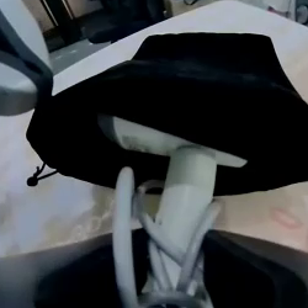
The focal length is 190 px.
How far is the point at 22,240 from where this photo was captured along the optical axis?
19.9 centimetres

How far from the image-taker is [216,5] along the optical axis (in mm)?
394

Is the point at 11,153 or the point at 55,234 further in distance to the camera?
the point at 11,153

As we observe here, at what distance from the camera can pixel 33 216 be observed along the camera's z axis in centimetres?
21.2

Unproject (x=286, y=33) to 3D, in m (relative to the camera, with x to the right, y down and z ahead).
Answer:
(0.263, -0.242, 0.274)

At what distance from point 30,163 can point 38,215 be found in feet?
0.289

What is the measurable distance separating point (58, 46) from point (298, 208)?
10.515 feet

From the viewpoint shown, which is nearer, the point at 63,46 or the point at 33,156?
the point at 33,156

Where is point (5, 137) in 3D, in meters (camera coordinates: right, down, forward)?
(-0.284, -0.026, 0.311)

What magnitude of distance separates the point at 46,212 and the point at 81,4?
2.787 metres

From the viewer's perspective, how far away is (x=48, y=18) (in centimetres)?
201.5

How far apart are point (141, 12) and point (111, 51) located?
1.172m

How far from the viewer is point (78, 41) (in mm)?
2387

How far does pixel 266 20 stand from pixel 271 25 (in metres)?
0.027

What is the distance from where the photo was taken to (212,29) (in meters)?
0.333

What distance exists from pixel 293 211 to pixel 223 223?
68 mm

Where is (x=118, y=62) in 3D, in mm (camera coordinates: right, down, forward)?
(-73, -179, 341)

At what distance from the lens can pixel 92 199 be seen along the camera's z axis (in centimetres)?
20.4

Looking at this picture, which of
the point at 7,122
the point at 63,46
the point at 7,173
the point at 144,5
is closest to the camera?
the point at 7,173

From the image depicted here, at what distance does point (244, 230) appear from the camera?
14.9cm

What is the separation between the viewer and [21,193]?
23.4cm

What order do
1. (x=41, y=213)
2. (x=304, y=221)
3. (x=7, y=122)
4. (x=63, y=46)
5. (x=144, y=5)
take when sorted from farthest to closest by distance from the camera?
(x=63, y=46) → (x=144, y=5) → (x=7, y=122) → (x=41, y=213) → (x=304, y=221)

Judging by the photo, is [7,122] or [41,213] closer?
[41,213]
